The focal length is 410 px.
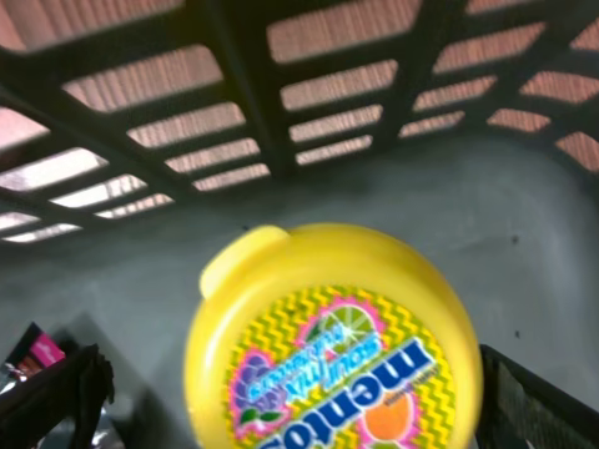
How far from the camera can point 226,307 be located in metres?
0.072

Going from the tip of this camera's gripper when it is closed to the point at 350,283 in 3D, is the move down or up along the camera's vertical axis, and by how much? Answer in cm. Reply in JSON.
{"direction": "up", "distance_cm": 2.4}

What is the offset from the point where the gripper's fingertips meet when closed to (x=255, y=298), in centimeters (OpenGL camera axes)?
(-0.4, 2.1, 2.4)

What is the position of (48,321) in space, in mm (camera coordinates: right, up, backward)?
(-105, -41, -165)

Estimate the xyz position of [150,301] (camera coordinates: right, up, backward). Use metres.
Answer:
(-0.062, -0.032, -0.165)

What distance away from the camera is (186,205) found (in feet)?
0.503

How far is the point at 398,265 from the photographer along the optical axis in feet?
0.239

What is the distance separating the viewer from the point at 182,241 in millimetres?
163

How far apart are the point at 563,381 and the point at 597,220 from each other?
0.217ft

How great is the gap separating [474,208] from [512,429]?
10.2cm

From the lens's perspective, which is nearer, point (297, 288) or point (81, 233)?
point (297, 288)

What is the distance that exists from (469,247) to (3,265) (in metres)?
0.190

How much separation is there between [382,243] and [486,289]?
10.8 cm

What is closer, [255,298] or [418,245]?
[255,298]

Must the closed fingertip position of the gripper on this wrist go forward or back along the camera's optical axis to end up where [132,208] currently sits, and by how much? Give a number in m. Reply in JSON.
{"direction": "forward", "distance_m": 0.047}

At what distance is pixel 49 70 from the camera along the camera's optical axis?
2.46 inches

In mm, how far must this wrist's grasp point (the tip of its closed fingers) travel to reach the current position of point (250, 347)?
28

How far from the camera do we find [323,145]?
0.125m

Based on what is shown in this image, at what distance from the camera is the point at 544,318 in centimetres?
16.3

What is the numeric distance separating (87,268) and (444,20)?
155 mm

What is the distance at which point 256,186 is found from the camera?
150mm

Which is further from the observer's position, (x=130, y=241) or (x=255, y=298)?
(x=130, y=241)

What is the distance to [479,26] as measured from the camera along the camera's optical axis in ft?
0.256

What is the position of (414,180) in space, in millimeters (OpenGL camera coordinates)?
(45, 17, -161)

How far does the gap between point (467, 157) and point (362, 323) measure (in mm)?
111
